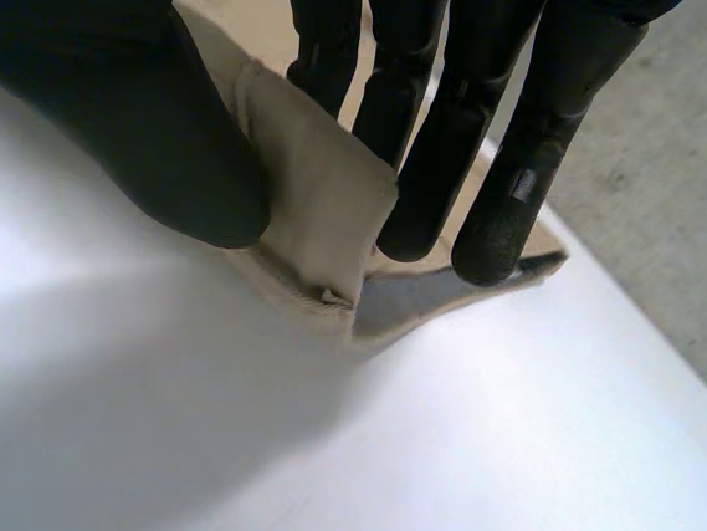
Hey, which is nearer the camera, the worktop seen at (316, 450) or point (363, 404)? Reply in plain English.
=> Of the worktop seen at (316, 450) and point (363, 404), the shallower in depth is the worktop seen at (316, 450).
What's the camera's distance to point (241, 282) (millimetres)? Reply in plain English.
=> In this image, the depth of point (241, 282) is roughly 207 mm.
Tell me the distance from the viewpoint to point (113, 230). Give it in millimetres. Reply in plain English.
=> By my estimate, point (113, 230) is 184 mm from the camera.
